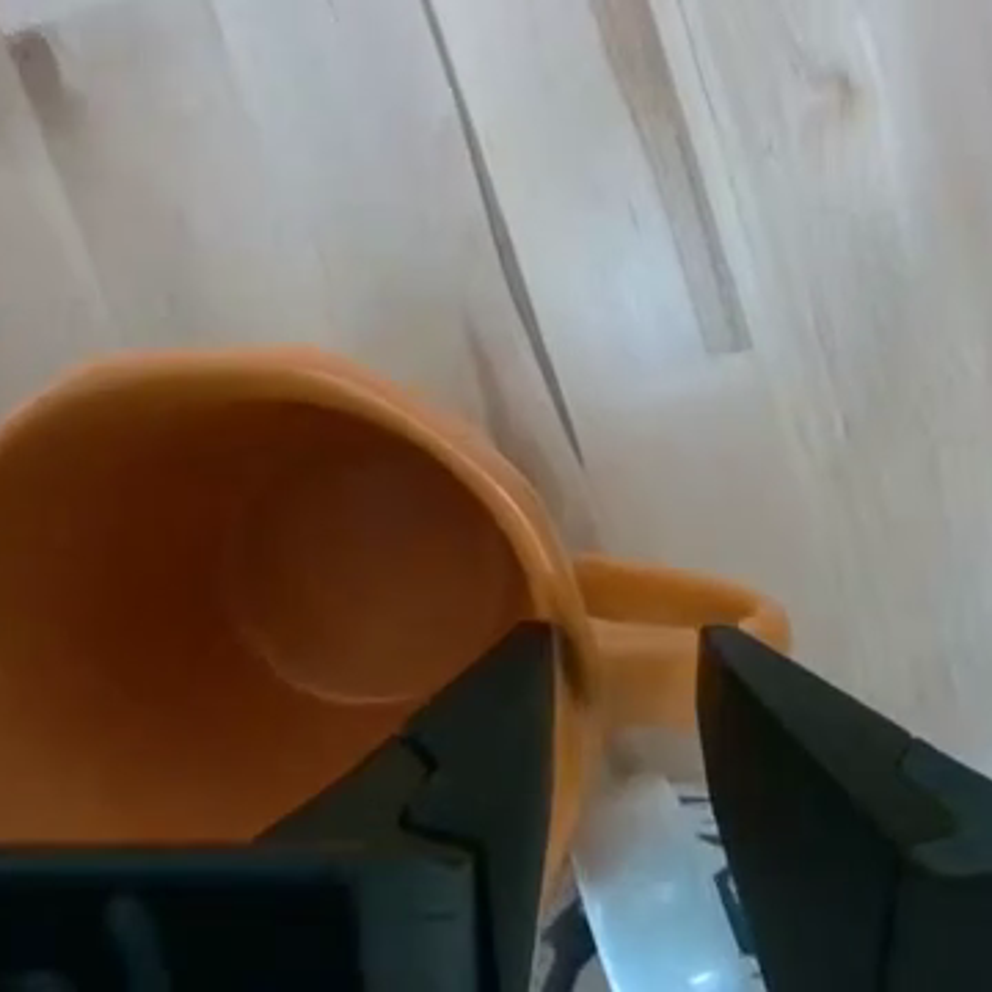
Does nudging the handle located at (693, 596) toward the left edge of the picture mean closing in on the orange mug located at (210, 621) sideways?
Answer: yes
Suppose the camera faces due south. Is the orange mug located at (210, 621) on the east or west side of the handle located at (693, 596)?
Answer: east
